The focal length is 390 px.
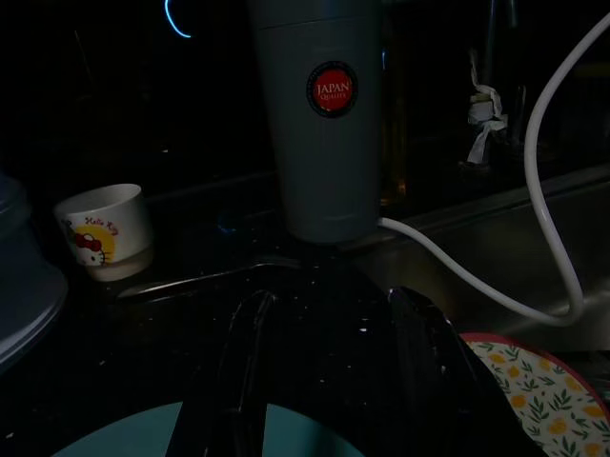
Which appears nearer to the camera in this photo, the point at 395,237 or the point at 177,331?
the point at 177,331

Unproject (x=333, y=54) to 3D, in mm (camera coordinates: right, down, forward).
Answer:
(20, -150, 335)

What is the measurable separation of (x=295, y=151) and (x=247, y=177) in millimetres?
142

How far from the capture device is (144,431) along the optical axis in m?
0.215

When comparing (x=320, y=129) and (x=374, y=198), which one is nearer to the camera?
(x=320, y=129)

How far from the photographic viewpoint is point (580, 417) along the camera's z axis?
0.418m

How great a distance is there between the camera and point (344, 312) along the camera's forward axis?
32.8cm

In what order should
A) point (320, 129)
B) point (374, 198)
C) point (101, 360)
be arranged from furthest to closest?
point (374, 198) → point (320, 129) → point (101, 360)

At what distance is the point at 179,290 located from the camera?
0.379 meters

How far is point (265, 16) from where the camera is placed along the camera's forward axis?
338 mm

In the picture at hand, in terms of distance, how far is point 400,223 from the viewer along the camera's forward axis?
1.514 ft

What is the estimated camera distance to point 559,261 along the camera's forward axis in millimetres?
349

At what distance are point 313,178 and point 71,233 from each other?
0.245m

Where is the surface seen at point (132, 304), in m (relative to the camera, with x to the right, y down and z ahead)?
(-0.169, 0.073, 0.367)

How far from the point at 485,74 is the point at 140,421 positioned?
1.792 ft

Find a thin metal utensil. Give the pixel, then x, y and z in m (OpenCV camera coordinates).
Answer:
[166, 286], at (-0.141, 0.058, 0.382)

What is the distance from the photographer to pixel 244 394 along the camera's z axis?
2.77 inches

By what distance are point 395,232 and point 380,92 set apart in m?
0.171
